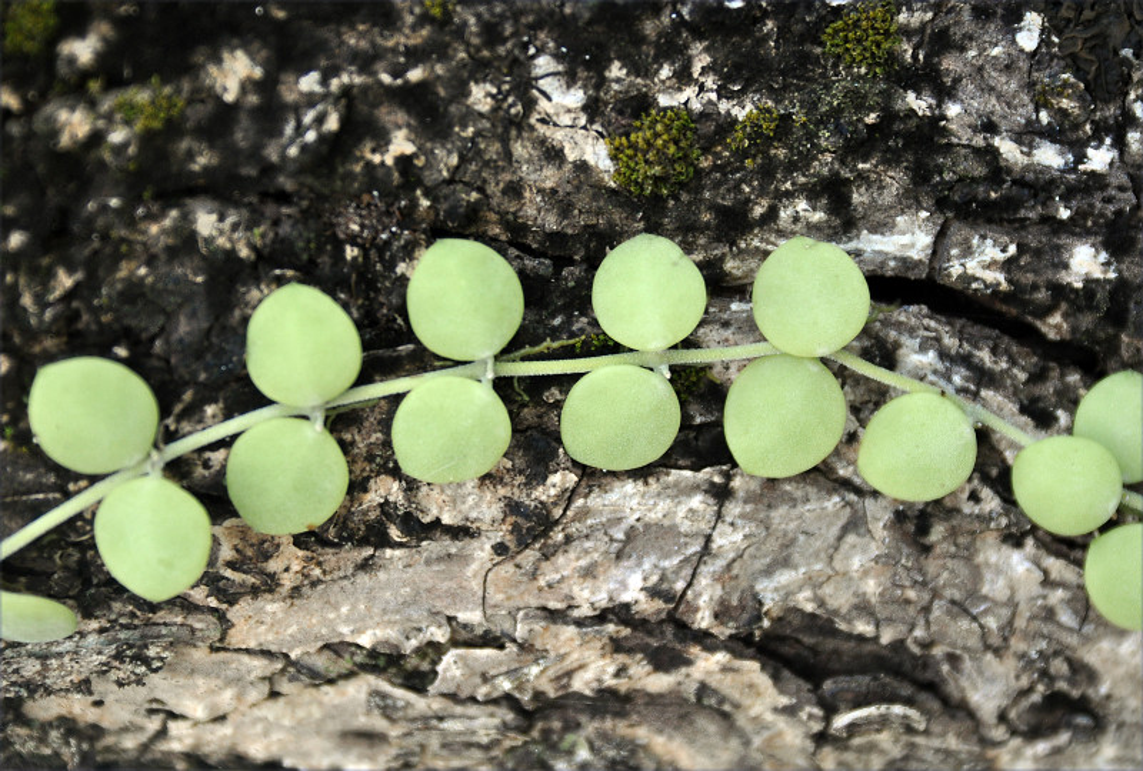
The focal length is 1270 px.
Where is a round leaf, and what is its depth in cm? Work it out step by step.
Location: (92, 414)
Edges: (30, 391), (153, 437)
Size in the image = √((153 - 30)² + (437 - 391)²) = 131 px
Physical size ≈ 1.1 cm
Distance = focal length × physical size / size in the image = 1270 × 1.1 / 131 = 10.7 cm
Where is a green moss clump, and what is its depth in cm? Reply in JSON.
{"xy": [656, 153], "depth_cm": 11.3}
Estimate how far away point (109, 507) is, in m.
0.105
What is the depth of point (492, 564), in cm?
11.7
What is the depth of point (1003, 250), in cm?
11.5
